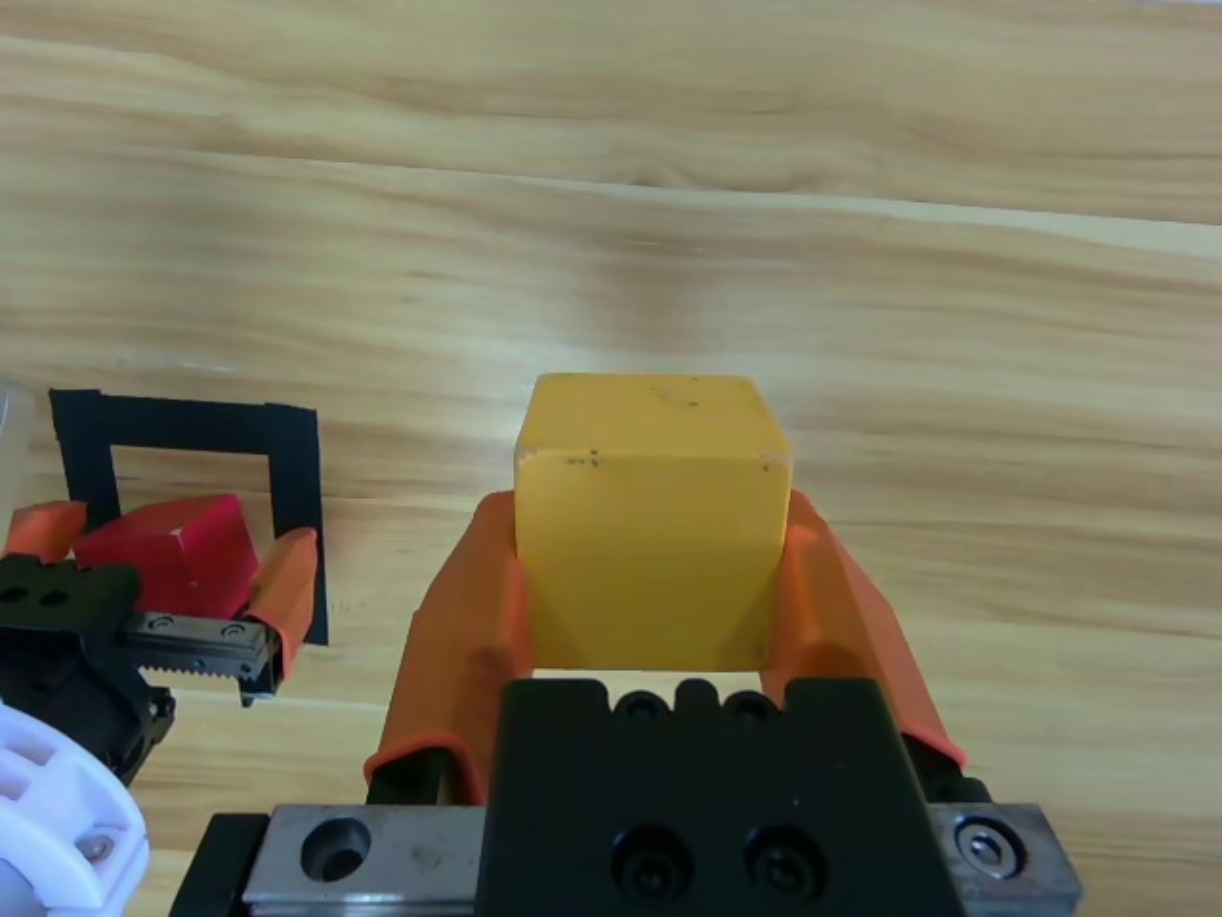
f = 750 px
Edge to edge, the yellow cube at (653, 503) spans 0.041 m.
The yellow cube at (653, 503) and the red cube at (189, 541) differ in depth, and the closer of them is the yellow cube.
The yellow cube at (653, 503) and the red cube at (189, 541) are 0.215 m apart.
